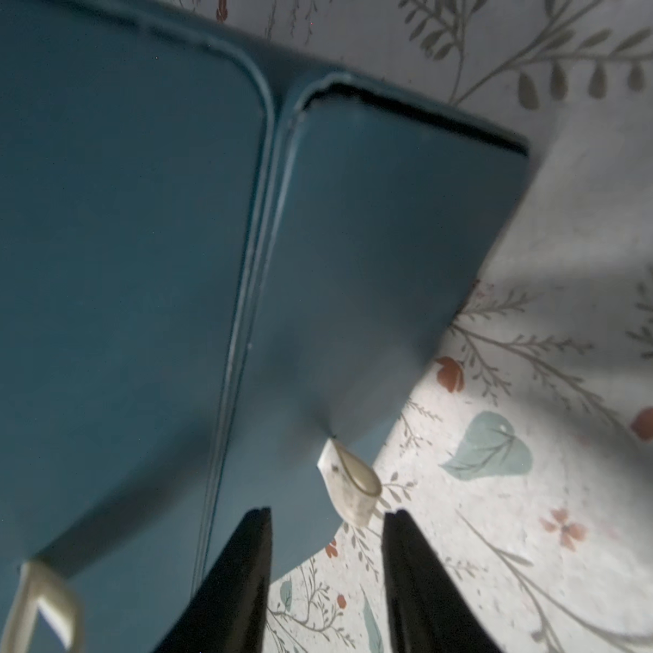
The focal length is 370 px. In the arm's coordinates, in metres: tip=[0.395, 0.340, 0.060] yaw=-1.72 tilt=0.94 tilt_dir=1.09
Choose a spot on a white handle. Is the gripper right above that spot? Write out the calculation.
White handle: at (43, 595)
Going straight down, the gripper lands at: (365, 510)
Gap right in the image ≈ -0.011 m
Gap up in the image ≈ 0.008 m (measured in the arm's xy plane; from this camera angle, the point appears below the landing spot)
Image right, in the arm's axes = (cos(yaw), sin(yaw)) = (cos(-1.72), sin(-1.72)) = (-0.149, -0.989)
Image up, in the arm's axes = (-sin(yaw), cos(yaw)) = (0.989, -0.149)
Move = gap right · image right + gap up · image up = -0.011 · (-0.149, -0.989) + 0.008 · (0.989, -0.149) = (0.010, 0.010) m
Goal = tip + move = (0.395, 0.340) + (0.010, 0.010) = (0.405, 0.350) m
Length of the move = √(0.010² + 0.010²) = 0.014 m
Lined up (within 0.02 m)? 0.014 < 0.02, so yes
